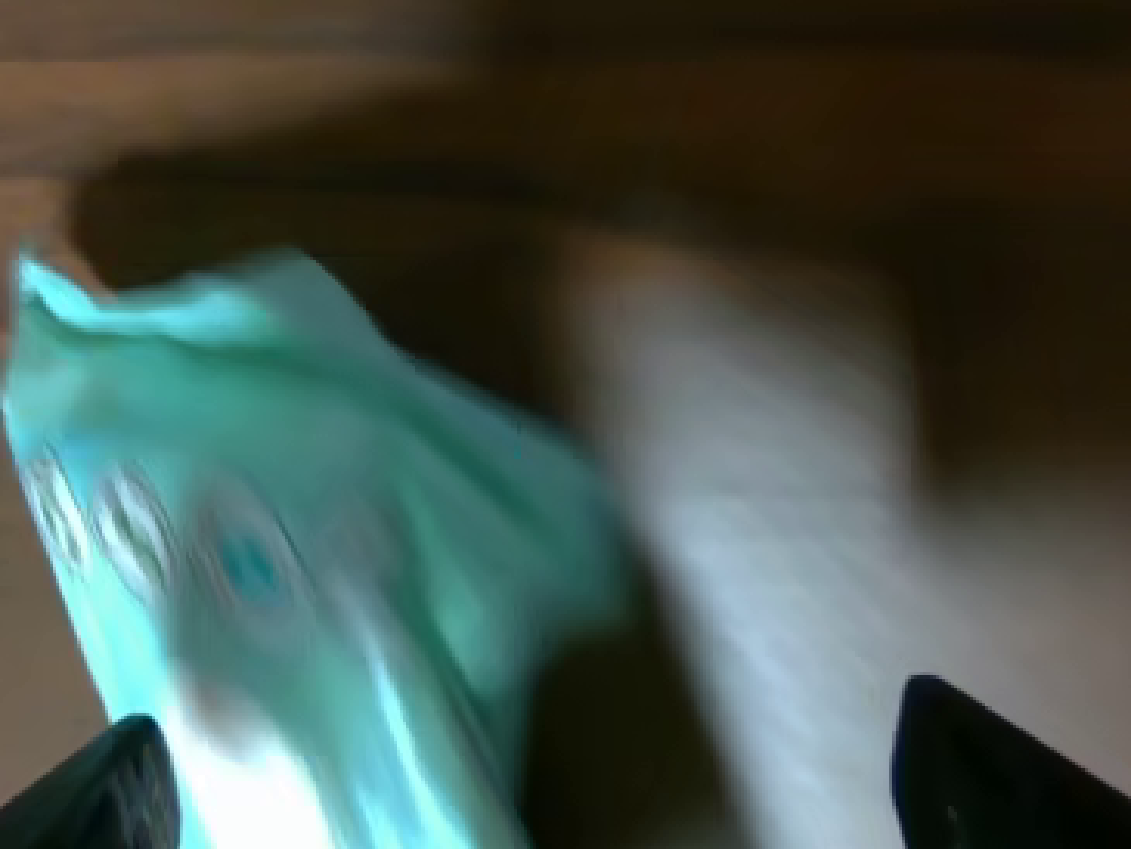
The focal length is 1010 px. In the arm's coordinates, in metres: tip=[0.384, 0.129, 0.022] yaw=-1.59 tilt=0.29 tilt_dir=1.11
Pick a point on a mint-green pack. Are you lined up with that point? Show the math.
Mint-green pack: at (333, 534)
Spot straight below the gripper: (560, 651)
Offset right in the image ≈ -0.021 m
Offset up in the image ≈ 0.019 m
Image right, in the arm's axes = (cos(yaw), sin(yaw)) = (cos(-1.59), sin(-1.59)) = (-0.019, -1.000)
Image up, in the arm's axes = (-sin(yaw), cos(yaw)) = (1.000, -0.019)
Move = offset right * image right + offset up * image up = -0.021 * (-0.019, -1.000) + 0.019 * (1.000, -0.019) = (0.019, 0.021) m
Target = tip + move = (0.384, 0.129) + (0.019, 0.021) = (0.403, 0.150) m
Length of the move = sqrt(0.019^2 + 0.021^2) = 0.028 m
Lined up (within 0.02 m)? 0.028 >= 0.02, so no
